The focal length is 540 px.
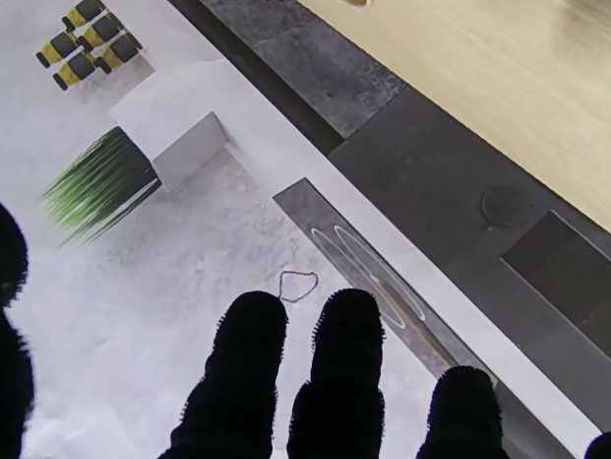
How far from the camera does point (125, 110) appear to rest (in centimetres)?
53.8

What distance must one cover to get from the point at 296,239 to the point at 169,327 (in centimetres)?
13.8

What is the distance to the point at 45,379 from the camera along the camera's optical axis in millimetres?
490

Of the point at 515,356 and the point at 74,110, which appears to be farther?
the point at 74,110

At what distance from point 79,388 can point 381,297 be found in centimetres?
28.6

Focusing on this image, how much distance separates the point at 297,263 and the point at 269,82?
0.596ft

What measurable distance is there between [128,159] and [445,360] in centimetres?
35.2

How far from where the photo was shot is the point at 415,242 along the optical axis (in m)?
0.445

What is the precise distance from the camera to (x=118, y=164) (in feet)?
1.750

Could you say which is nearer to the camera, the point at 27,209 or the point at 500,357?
the point at 500,357

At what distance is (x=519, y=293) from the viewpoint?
16.62 inches

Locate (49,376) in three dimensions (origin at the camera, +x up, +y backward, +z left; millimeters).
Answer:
(-138, -490, 241)

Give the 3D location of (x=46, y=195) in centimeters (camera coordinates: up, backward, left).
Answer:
(3.6, -54.6, 27.1)

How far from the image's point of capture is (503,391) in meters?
0.406

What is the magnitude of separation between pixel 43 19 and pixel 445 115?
0.466 meters

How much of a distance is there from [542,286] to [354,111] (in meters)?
0.212

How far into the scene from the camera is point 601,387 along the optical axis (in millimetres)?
399

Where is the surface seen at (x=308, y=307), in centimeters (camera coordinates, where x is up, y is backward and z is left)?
(-6.5, -44.6, -0.2)

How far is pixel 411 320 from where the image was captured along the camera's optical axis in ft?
1.410

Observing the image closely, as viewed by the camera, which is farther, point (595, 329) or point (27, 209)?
point (27, 209)

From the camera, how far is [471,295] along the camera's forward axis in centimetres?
42.7
